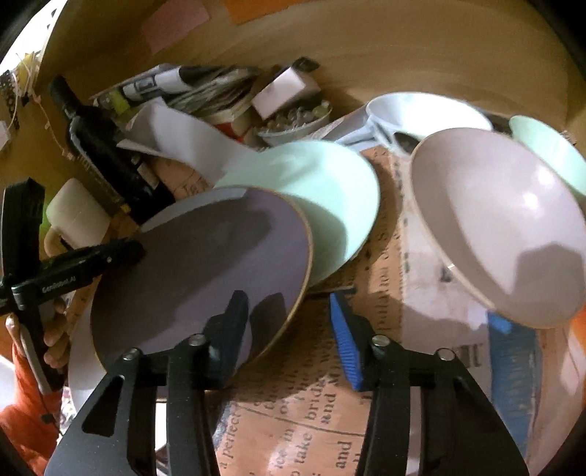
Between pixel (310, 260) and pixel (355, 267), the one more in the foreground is pixel (310, 260).
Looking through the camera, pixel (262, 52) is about 24.2 centimetres away.
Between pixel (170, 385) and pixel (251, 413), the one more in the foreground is pixel (170, 385).
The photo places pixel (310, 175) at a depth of 23.0 centimetres.
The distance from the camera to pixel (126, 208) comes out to 25.1 centimetres.
